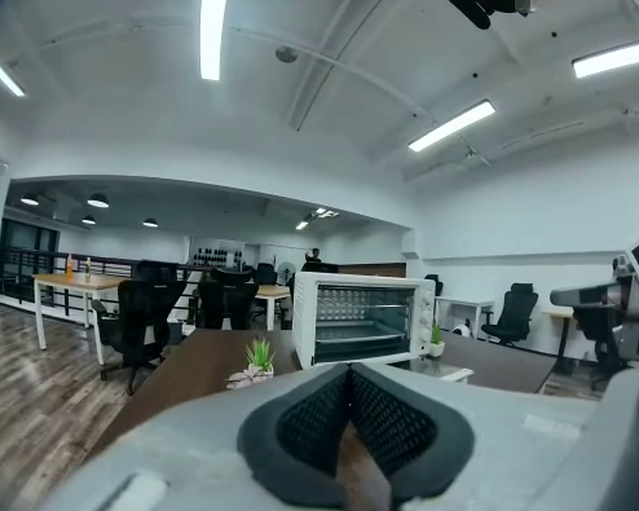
Query: Can you tell me which is farther away, point x=399, y=285 or point x=352, y=177?
Result: point x=352, y=177
Query: Quick one: depth of point x=506, y=305 in meters? Number only.
Result: 1.88
Query: Has point x=472, y=351 got more than 0.3 m of space between it and the camera?
Result: yep
Query: Measure how far point x=292, y=184 and point x=382, y=214 are from each other. I need it in meters. Number only.
Result: 1.66
Query: From where the camera stands, is point x=382, y=214 or point x=292, y=184 closer?
Result: point x=292, y=184
Query: Depth of point x=309, y=168 from the viewer in meters? Number only.
Result: 2.93
